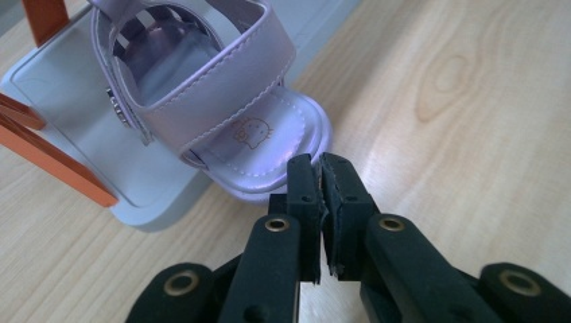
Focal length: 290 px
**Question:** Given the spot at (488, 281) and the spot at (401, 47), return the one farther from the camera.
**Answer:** I'd go with the spot at (401, 47).

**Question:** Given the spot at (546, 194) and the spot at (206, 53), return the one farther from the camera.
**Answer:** I'd go with the spot at (206, 53).

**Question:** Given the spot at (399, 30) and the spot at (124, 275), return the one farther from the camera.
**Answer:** I'd go with the spot at (399, 30).

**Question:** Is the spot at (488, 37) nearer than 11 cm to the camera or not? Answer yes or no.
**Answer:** no

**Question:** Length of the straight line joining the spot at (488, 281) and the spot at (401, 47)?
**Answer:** Best guess: 14.1 cm.

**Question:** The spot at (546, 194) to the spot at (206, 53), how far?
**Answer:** Somewhere around 16.7 cm.

